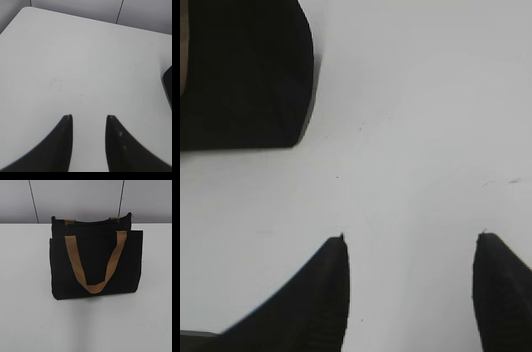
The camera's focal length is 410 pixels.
(1) How far the fingers are from the bag at (242, 74)?
1: 17 centimeters 2: 11 centimeters 3: 28 centimeters
Solution: 3
